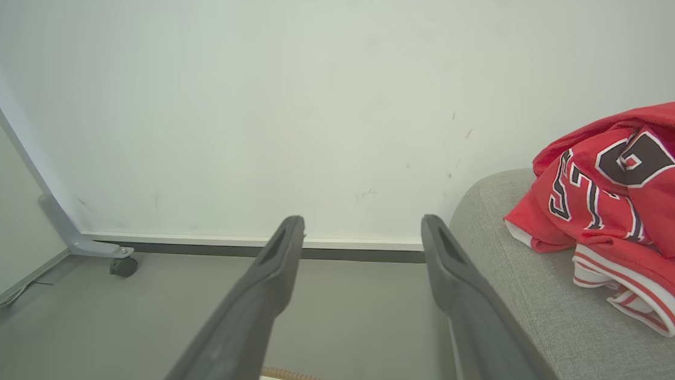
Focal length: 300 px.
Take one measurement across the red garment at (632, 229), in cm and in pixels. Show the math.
Real size ≈ 16.7 cm
Edges: (632, 110), (632, 316)
Apparent size = 316 - 110 = 206 px
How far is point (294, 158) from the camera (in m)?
0.665
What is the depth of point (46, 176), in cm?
78.2
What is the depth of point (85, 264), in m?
0.870
